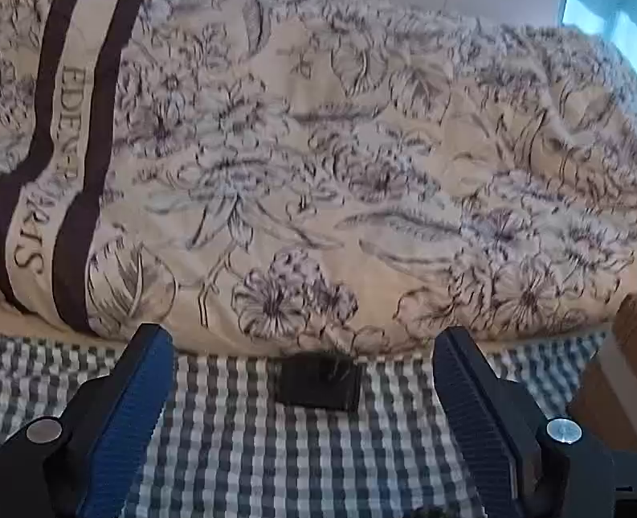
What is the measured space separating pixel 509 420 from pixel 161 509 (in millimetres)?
344

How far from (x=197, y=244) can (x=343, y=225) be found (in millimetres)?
154

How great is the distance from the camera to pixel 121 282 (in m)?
0.441

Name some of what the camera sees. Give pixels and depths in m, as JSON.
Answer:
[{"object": "small black box", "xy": [321, 381], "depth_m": 0.438}, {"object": "flowered duvet", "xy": [241, 154], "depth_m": 0.613}]

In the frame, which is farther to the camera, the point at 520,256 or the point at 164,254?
the point at 520,256

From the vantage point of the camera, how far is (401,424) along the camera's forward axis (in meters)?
0.434

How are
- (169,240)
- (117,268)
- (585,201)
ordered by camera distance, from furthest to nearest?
(585,201)
(169,240)
(117,268)

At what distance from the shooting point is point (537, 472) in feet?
0.246

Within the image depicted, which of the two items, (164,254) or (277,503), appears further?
(164,254)

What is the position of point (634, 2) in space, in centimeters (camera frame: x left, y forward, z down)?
(-98.9, 114.3, -75.3)

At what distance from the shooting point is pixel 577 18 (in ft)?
3.870

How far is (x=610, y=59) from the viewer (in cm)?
71.8

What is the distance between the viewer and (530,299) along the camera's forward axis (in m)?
0.500

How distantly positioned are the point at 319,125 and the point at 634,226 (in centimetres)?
44.2

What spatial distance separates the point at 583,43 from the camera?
2.330 feet

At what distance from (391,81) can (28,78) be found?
52.4 centimetres

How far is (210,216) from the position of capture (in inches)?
20.71

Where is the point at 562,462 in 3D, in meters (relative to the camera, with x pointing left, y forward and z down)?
(-0.043, 0.074, 0.037)
